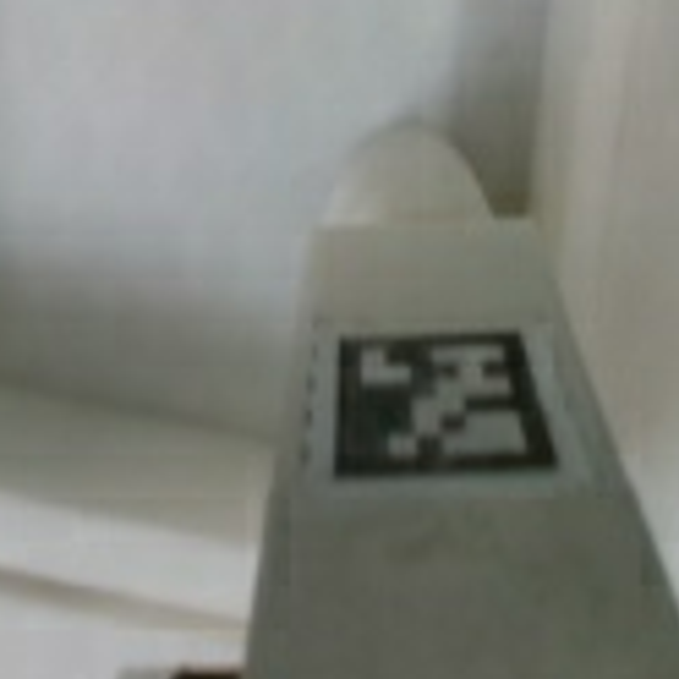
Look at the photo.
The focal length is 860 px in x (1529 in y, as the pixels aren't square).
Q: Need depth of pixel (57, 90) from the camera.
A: 14.5cm
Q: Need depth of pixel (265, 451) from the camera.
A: 15.2cm
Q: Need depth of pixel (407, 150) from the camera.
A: 13.9cm
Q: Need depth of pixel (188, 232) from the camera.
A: 14.9cm
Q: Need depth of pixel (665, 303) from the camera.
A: 12.5cm
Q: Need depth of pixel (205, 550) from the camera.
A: 13.1cm
